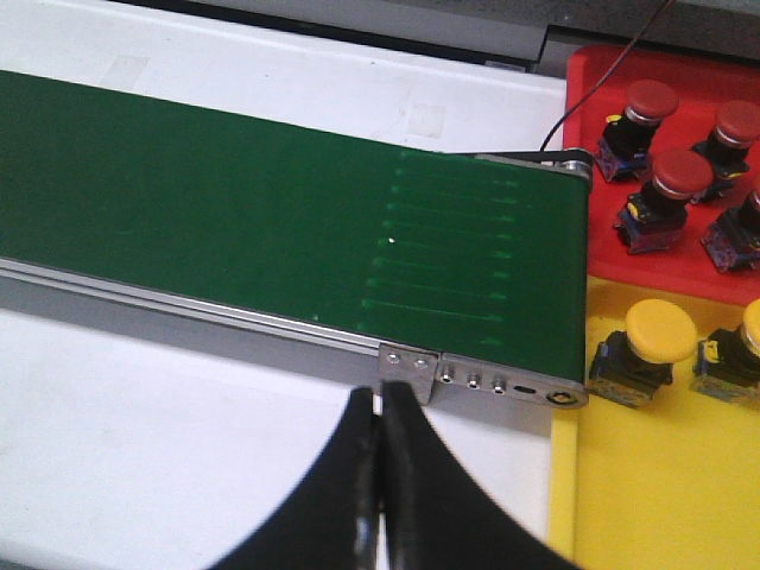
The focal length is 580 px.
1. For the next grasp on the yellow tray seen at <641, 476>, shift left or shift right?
right
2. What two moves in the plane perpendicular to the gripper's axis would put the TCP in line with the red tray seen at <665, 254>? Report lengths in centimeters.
21.0 cm right, then 7.1 cm down
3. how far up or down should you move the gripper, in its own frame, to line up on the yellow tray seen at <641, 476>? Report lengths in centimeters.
16.5 cm down
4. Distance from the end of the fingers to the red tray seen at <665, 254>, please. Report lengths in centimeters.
38.7 cm
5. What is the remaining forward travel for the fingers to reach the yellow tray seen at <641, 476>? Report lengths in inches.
7.4 in
